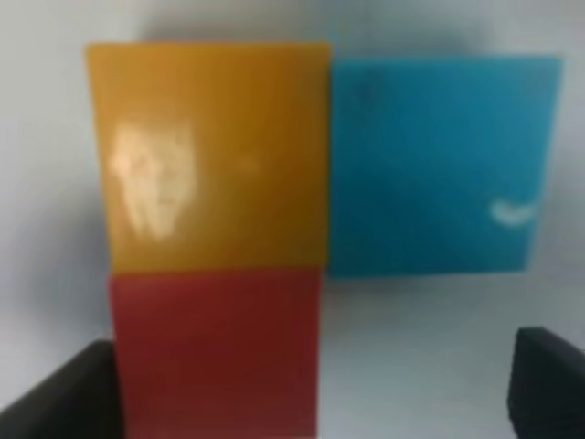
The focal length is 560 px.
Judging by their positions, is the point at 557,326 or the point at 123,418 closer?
the point at 123,418

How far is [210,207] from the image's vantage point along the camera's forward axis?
10.2 centimetres

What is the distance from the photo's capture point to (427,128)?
10.1cm

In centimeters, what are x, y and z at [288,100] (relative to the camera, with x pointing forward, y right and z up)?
(9.8, -0.1, 2.1)

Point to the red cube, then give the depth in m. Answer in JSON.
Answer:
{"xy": [215, 353], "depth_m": 0.109}

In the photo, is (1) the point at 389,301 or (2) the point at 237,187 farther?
(1) the point at 389,301

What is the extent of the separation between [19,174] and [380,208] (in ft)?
0.279

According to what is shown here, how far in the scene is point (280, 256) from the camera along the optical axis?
4.15 inches

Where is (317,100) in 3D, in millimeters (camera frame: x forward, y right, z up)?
(99, 4, 21)

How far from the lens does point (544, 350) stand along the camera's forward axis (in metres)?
0.103

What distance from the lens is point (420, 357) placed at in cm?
15.3

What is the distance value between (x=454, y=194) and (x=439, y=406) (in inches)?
3.05

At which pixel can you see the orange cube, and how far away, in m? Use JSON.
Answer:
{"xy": [215, 155], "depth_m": 0.099}

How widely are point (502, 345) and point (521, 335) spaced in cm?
4.3

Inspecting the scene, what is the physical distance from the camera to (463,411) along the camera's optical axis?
0.158 meters

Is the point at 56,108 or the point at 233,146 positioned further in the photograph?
the point at 56,108

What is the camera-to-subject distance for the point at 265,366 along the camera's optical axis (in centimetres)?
11.0

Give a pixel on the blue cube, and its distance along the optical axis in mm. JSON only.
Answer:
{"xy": [439, 165], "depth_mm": 103}

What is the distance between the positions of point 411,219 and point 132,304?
5.5 centimetres

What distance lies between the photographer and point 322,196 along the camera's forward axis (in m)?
0.103
